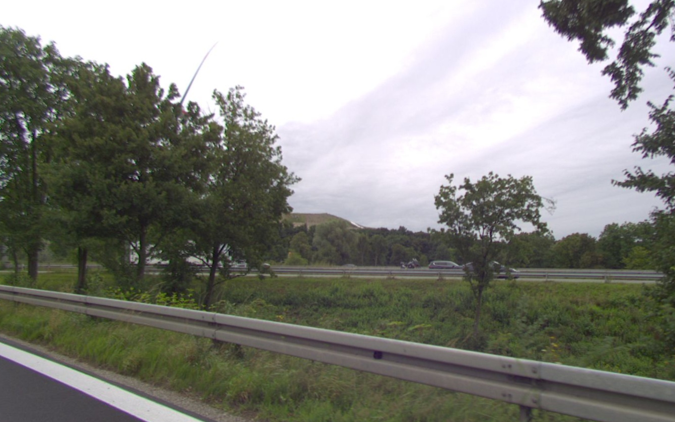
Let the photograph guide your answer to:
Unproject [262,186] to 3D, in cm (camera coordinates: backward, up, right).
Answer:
(-2268, 104, -328)

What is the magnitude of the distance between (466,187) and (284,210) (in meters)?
10.6

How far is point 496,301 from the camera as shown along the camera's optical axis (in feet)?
108

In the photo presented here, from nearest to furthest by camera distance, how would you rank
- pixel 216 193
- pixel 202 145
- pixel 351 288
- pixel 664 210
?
pixel 664 210 → pixel 202 145 → pixel 216 193 → pixel 351 288

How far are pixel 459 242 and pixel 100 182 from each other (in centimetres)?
1854

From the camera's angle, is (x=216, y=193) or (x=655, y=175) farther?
(x=216, y=193)

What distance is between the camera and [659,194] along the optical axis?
8760 millimetres

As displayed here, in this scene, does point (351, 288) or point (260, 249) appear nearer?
point (260, 249)

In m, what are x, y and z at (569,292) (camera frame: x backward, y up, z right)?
(-33.21, -5.47, 16.00)

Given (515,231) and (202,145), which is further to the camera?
(515,231)

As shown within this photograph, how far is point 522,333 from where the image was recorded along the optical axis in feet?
96.4

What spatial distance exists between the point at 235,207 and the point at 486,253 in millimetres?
14911

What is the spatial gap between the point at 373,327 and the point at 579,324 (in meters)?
13.0

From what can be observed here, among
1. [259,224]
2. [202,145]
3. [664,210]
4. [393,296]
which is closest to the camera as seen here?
[664,210]

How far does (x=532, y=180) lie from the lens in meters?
28.6

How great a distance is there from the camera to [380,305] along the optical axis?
115 feet

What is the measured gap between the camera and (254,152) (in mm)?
22369

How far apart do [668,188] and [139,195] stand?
47.5 ft

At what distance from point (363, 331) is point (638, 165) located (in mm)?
25432

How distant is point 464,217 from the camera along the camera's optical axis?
27127 millimetres

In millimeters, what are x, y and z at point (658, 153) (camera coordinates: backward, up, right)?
(-8996, 1044, 6002)

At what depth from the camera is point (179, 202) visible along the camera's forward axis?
17382mm

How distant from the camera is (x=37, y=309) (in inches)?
411
